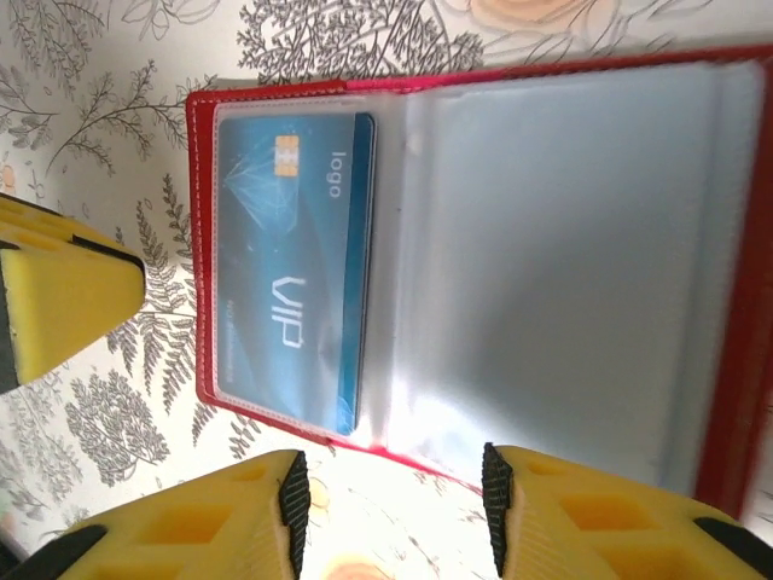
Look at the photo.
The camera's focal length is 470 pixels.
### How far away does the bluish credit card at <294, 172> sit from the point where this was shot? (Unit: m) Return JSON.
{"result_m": 0.130}

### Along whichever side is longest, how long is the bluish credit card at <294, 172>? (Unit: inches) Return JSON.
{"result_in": 3.4}

